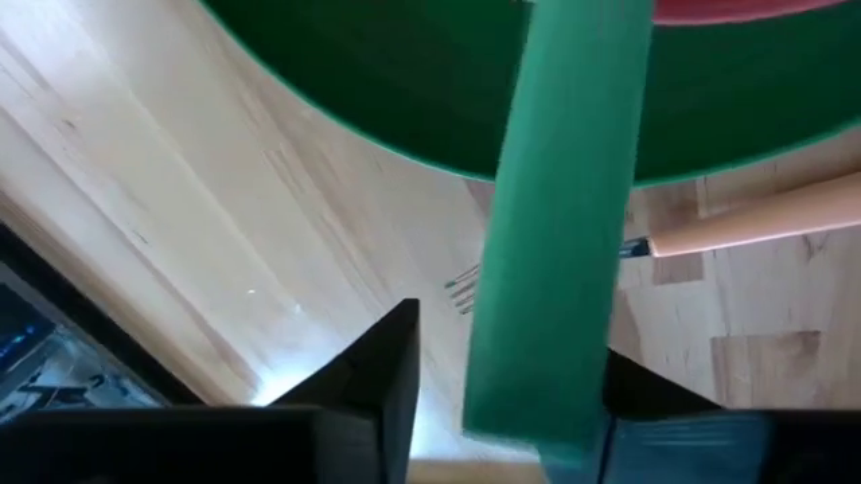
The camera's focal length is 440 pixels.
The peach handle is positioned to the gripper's right.
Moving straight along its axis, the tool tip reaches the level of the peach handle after 0.060 m.
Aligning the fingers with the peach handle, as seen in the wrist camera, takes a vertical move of 0.014 m up.
